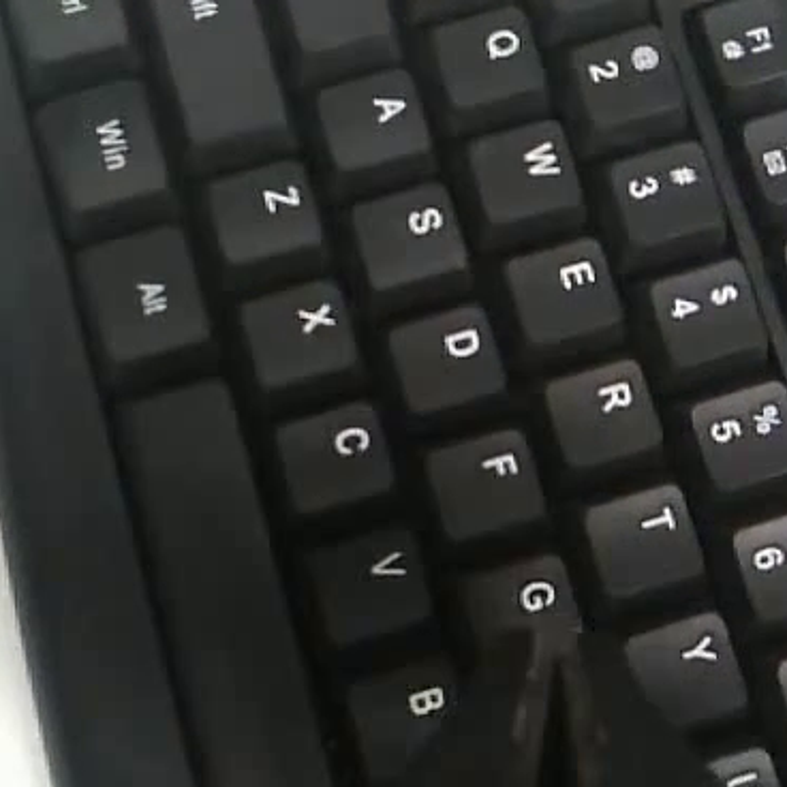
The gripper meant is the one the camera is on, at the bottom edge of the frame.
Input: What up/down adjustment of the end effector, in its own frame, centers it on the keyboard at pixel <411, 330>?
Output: 1.6 inches up.
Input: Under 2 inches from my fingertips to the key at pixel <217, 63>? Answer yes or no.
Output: No.
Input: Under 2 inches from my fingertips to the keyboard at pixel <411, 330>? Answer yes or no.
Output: No.
